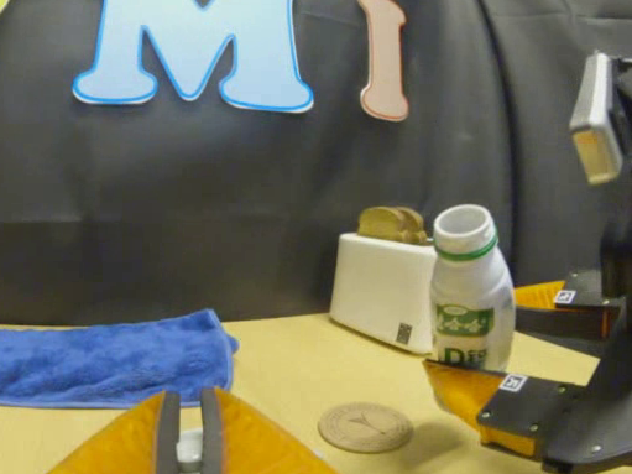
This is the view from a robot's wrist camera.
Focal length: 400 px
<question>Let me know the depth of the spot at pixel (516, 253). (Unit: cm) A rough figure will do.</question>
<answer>Approximately 85 cm</answer>
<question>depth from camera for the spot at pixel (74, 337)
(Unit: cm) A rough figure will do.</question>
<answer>Approximately 41 cm</answer>
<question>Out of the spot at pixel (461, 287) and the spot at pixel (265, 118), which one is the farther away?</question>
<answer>The spot at pixel (265, 118)</answer>
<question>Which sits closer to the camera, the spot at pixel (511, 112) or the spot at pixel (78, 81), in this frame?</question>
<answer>The spot at pixel (78, 81)</answer>
